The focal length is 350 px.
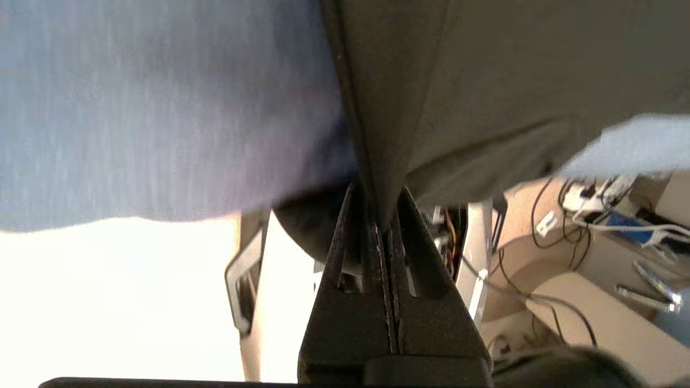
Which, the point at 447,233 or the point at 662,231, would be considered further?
the point at 662,231

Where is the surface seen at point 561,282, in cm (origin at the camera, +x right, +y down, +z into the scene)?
(70.4, 27.5, 114.7)

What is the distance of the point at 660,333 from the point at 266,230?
112.7 cm

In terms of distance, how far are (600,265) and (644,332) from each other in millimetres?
287

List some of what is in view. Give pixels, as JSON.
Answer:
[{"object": "dark cloth", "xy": [484, 80]}]

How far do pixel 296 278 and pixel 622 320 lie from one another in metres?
1.001

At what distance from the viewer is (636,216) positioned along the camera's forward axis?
1.223m

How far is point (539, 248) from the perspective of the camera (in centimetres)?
115.4

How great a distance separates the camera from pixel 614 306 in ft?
3.425

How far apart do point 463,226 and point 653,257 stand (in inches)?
36.37

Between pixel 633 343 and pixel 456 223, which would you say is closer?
pixel 456 223

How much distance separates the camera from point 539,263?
1.172 metres

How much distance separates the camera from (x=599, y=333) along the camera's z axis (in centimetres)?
96.7

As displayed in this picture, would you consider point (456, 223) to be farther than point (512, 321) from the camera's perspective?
No

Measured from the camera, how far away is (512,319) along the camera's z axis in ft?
4.545

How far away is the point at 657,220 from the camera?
3.866 feet

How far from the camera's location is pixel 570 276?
1.162 meters

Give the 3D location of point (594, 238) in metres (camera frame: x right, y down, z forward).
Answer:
(0.885, 0.144, 1.254)
